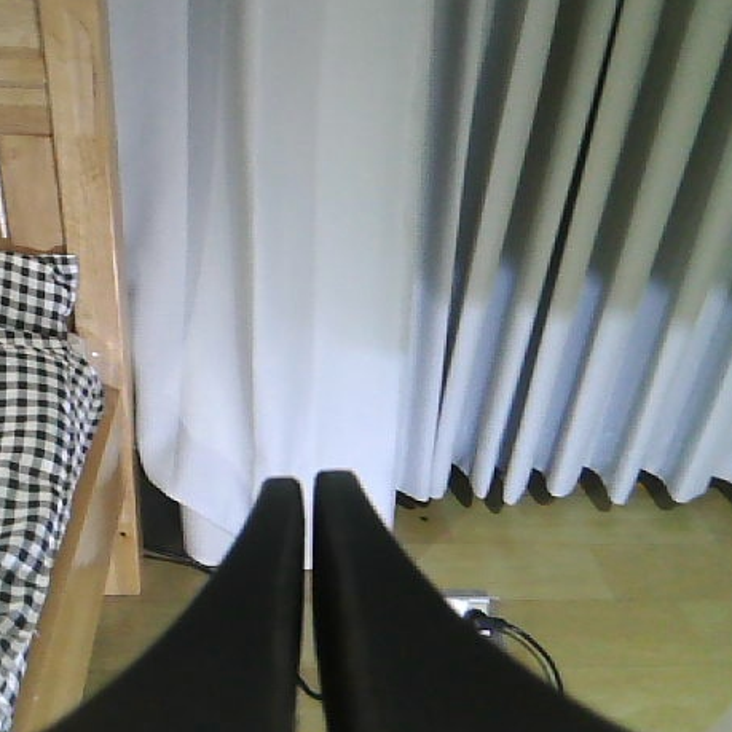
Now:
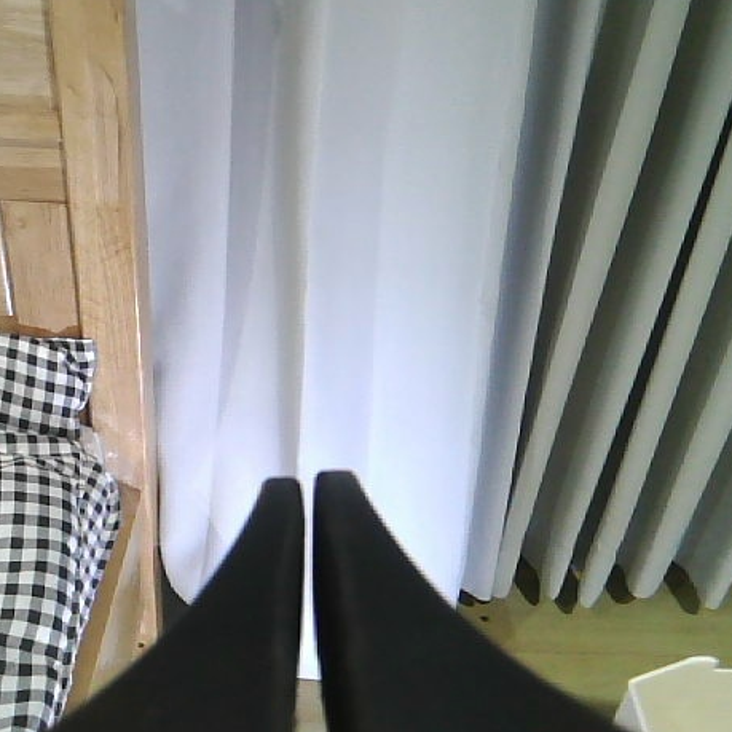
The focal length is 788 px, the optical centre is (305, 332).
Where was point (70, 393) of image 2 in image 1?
[58, 300]
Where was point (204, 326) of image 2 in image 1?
[170, 250]
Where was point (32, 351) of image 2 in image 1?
[25, 264]
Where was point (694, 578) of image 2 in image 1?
[603, 478]
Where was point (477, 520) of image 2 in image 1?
[413, 427]
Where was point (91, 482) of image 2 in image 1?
[78, 372]
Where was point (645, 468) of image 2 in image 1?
[553, 376]
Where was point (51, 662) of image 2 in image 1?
[54, 484]
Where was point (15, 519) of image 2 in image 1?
[19, 385]
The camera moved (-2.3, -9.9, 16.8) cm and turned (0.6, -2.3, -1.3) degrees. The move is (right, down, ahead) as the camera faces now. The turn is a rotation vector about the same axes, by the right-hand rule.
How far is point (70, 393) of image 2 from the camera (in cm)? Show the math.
Same point in image 1: (58, 300)
Lens distortion: small
Without the rotation = (58, 300) rotated by (-0.6, 2.3, 1.3) degrees = (93, 303)
Parallax in y = 303 − 393 = -90 px
Pixels from centre = 303 − 332 = -29 px
Depth = (focal length × move down − pixels from centre × move ahead) / parallax = (788 × (-9.9) − (-29) × 16.8) / (-90) = (-7801.2 − (-487.2)) / (-90) = -7314 / (-90) = 81.3 cm
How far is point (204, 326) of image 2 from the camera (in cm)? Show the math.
Same point in image 1: (170, 250)
Lens distortion: small
Without the rotation = (170, 250) rotated by (-0.6, 2.3, 1.3) degrees = (204, 256)
Parallax in y = 256 − 326 = -70 px
Pixels from centre = 256 − 332 = -76 px
Depth = (focal length × move down − pixels from centre × move ahead) / parallax = (788 × (-9.9) − (-76) × 16.8) / (-70) = (-7801.2 − (-1276.8)) / (-70) = -6524.4 / (-70) = 93.2 cm
